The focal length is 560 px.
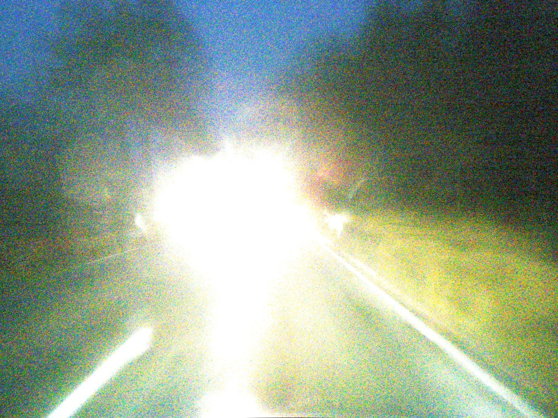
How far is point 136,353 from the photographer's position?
616 cm

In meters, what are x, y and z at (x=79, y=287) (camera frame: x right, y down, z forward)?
(-3.78, 1.41, 10.74)

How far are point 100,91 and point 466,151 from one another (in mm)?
20534

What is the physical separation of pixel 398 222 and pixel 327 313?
2037 centimetres

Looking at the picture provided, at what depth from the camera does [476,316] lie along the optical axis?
22.4ft

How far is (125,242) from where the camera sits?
976 inches

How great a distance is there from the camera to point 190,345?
254 inches

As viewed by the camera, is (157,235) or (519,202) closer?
(519,202)

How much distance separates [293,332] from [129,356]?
6.76 ft

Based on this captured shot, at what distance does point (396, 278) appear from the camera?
35.6 ft

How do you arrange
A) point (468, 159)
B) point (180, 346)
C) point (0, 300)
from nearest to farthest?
1. point (180, 346)
2. point (0, 300)
3. point (468, 159)

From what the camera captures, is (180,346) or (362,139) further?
(362,139)

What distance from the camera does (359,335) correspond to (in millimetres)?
6866

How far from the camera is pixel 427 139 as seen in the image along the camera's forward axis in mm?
25874

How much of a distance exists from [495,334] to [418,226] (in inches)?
814

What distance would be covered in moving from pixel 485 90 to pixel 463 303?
68.2 feet

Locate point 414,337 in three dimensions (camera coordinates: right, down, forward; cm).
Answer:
(167, 151, 692)

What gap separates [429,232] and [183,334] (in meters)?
17.5

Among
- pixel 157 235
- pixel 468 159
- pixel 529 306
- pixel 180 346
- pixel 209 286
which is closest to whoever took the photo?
pixel 180 346

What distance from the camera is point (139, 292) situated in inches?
410

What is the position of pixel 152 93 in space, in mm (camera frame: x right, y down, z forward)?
(-7304, -6382, 32706)

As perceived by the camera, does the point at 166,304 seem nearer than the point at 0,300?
Yes

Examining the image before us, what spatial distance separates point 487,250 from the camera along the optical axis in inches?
609
